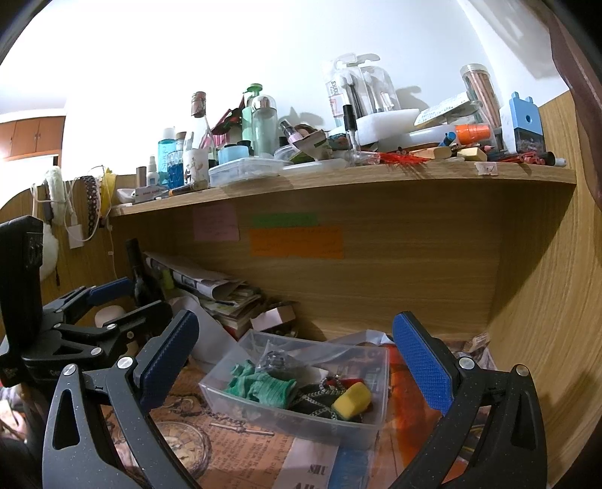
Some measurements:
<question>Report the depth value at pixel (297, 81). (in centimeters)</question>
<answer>Its depth is about 39.8 cm.</answer>
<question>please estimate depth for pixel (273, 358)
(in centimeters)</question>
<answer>Around 33.7 cm.</answer>
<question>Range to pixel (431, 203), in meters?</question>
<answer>It's roughly 0.346 m from the lens.</answer>
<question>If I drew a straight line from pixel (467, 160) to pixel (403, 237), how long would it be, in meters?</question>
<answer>approx 0.239 m</answer>
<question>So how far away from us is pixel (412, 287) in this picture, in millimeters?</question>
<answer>The depth is 394 mm.</answer>
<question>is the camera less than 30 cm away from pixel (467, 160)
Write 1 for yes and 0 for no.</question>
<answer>1</answer>
